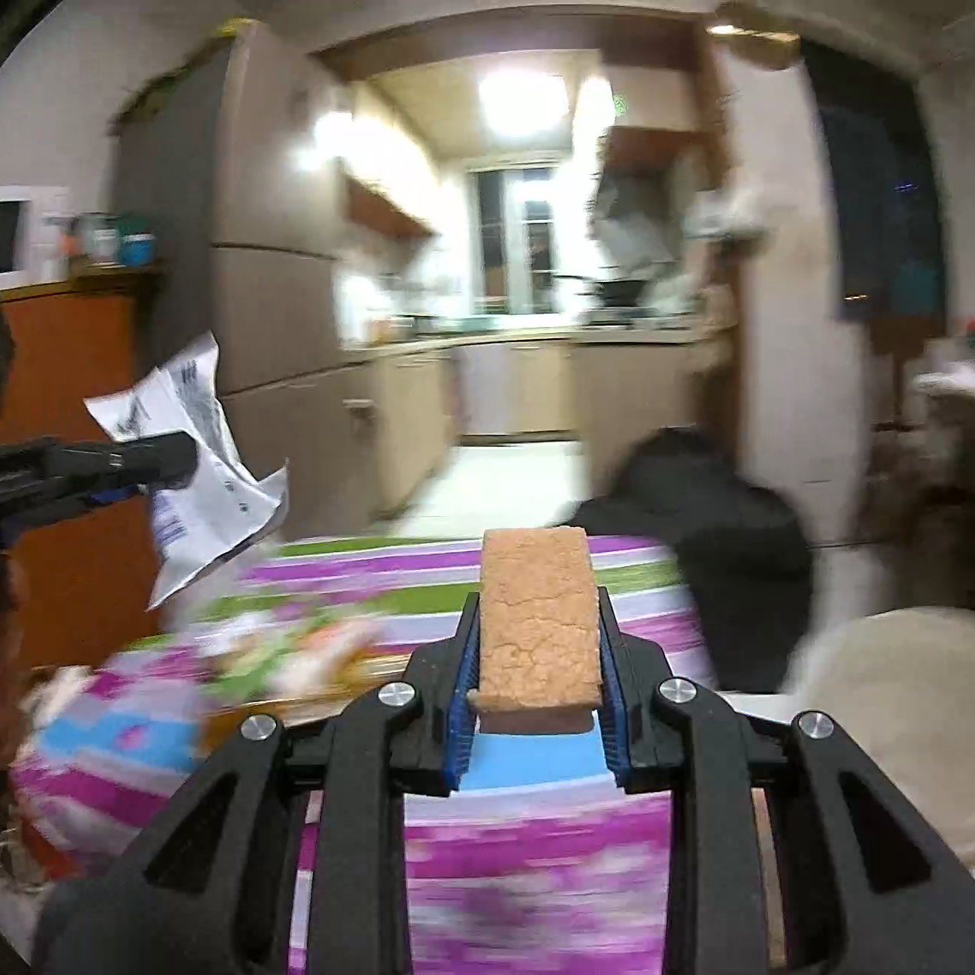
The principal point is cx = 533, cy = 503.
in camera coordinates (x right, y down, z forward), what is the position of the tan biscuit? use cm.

(0.0, 2.8, 10.5)

